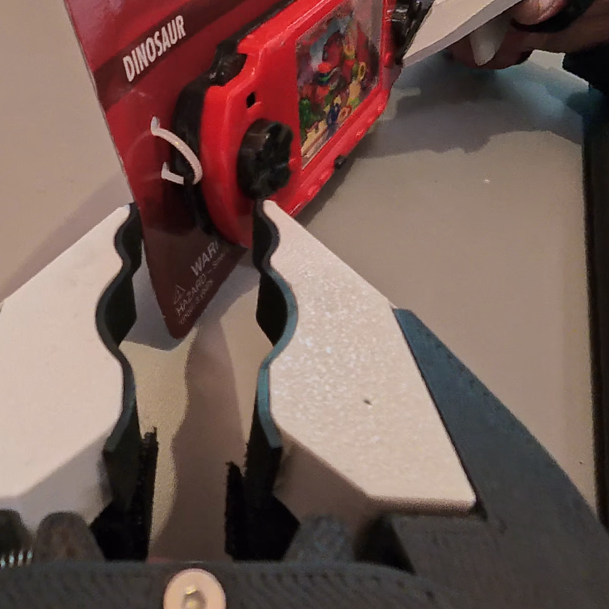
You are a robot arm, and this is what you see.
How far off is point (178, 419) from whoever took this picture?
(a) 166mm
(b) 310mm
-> (a)
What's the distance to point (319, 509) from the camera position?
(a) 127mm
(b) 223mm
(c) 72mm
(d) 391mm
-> (c)
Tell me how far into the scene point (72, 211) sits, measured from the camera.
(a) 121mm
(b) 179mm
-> (b)
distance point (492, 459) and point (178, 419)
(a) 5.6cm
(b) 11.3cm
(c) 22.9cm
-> (b)
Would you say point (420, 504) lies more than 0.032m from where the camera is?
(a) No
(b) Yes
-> (b)
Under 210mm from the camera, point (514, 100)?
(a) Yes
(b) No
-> (b)
